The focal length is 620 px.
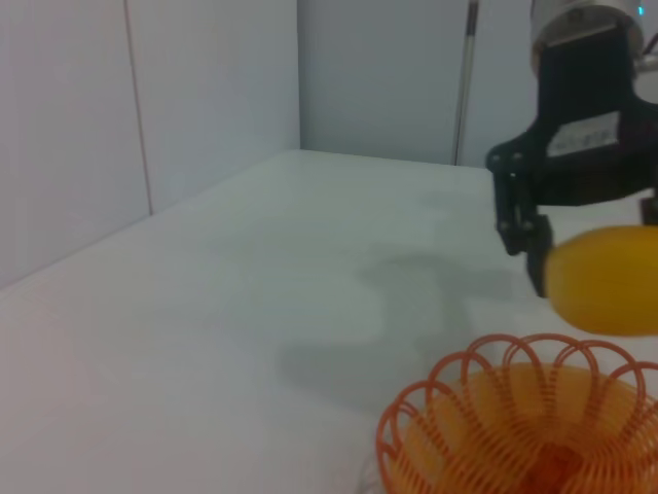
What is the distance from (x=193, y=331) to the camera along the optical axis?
456 millimetres

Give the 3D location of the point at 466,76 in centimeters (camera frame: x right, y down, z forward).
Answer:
(19.6, -23.6, 85.8)

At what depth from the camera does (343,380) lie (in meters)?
0.40

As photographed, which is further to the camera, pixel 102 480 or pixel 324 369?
pixel 324 369

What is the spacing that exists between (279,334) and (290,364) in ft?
0.13

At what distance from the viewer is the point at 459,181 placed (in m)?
0.81

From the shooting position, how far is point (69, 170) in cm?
57.0

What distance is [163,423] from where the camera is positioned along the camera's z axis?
36.2 cm

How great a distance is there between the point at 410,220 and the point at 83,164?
331mm

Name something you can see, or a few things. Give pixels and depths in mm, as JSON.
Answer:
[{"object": "wall", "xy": [145, 93], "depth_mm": 644}]

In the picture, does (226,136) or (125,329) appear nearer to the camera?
(125,329)

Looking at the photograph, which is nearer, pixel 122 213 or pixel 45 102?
pixel 45 102

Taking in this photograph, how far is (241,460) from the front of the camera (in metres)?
0.33

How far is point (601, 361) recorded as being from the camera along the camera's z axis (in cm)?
41.6

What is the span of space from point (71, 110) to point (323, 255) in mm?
259

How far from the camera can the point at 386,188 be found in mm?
778

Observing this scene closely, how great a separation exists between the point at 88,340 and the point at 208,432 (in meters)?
0.14

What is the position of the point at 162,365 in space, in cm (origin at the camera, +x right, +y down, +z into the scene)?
(-10.5, 7.7, 41.6)
